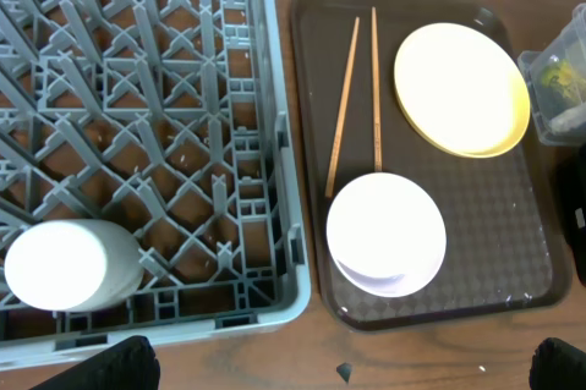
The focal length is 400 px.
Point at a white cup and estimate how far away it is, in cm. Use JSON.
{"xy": [74, 270], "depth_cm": 25.0}
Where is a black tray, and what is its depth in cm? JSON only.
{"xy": [503, 274], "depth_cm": 44.9}
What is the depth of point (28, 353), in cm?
23.5
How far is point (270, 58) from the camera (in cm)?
33.7
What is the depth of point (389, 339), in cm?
40.0
